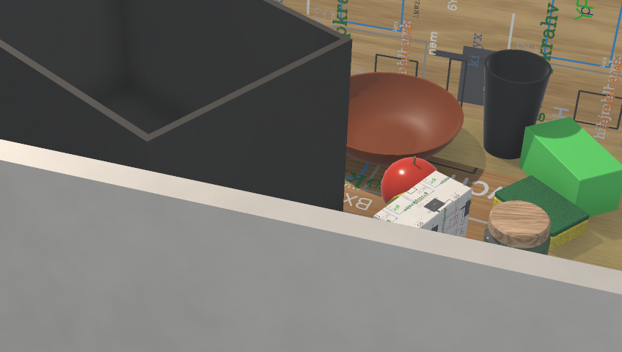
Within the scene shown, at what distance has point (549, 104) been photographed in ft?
5.798

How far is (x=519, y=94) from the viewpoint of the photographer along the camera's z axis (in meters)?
1.295

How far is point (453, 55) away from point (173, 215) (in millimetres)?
1137

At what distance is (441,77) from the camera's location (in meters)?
1.798

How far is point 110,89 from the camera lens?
4.759 feet

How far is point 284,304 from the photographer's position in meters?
0.708

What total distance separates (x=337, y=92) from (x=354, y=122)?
246 millimetres

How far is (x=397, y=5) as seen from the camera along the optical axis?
175.0 centimetres

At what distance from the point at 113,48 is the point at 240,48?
23.4 centimetres

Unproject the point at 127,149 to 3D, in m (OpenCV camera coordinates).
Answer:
(-0.162, -0.024, 1.014)

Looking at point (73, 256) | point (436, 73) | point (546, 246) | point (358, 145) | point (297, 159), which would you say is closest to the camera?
point (73, 256)

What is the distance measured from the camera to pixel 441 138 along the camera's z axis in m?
1.362

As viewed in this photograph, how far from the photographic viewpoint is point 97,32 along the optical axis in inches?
54.85

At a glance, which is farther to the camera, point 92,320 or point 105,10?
point 105,10

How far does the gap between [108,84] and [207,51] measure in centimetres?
19.4

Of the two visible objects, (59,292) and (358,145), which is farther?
(358,145)

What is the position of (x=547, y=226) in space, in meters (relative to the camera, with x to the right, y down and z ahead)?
(0.214, 0.045, 1.038)
